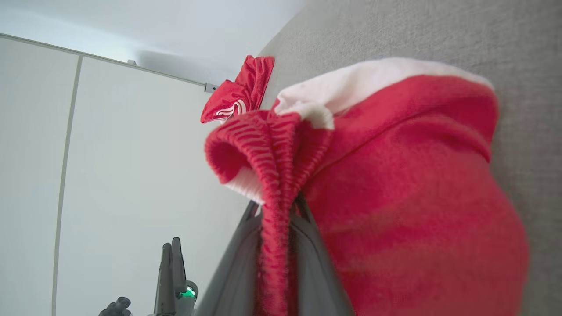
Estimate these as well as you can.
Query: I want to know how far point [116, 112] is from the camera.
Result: It's 70.1 centimeters away.
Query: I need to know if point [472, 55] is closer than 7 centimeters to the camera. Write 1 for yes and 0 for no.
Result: 0
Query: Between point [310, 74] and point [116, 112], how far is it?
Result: It's about 71.9 centimeters.
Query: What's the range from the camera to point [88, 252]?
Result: The depth is 68.7 centimeters.
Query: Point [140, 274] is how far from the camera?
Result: It's 74.4 centimeters away.
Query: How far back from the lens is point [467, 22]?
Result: About 12.3 centimeters.
